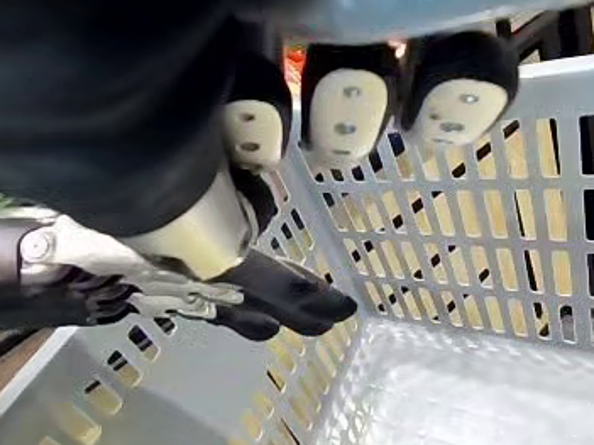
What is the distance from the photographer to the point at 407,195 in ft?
1.065

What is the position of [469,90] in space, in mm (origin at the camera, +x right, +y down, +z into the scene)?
(29, -22, 87)

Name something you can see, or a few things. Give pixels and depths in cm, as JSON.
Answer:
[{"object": "pale grey slotted shopping basket", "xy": [567, 212], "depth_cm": 28.5}]

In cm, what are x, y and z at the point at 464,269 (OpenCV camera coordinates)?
(10.9, 3.0, 35.3)

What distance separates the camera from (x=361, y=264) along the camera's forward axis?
385mm

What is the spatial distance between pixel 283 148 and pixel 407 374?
323 mm

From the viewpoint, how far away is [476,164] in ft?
0.959

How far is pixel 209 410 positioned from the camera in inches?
11.63

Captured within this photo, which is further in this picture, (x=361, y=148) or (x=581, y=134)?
(x=581, y=134)

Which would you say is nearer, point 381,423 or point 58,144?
point 58,144

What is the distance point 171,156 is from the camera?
6.8 cm

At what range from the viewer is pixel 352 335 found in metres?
0.416

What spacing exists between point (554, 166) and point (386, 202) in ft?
0.315

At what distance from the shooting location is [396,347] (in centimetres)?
40.3

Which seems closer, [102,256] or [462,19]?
[462,19]

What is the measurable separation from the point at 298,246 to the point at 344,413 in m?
0.123

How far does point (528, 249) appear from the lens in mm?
317

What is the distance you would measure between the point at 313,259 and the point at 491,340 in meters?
0.139
